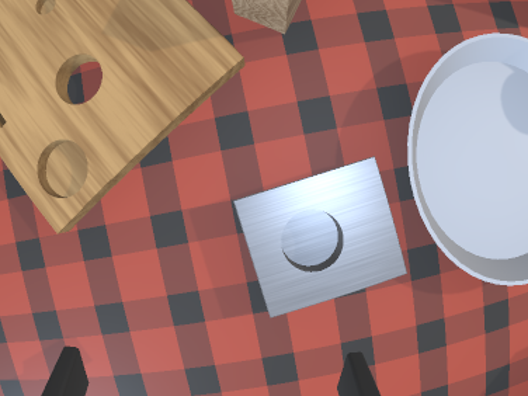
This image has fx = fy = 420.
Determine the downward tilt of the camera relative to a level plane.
89°
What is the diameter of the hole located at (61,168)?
3.3 cm
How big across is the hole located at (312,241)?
3.2 cm
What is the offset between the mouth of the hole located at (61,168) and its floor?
1.0 cm
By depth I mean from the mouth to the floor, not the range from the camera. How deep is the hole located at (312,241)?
1.7 cm
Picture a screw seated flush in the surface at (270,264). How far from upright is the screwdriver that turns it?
0°
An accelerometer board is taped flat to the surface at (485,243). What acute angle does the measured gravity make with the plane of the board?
90°
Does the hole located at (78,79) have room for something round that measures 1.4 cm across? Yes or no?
Yes
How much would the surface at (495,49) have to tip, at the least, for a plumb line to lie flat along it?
27°
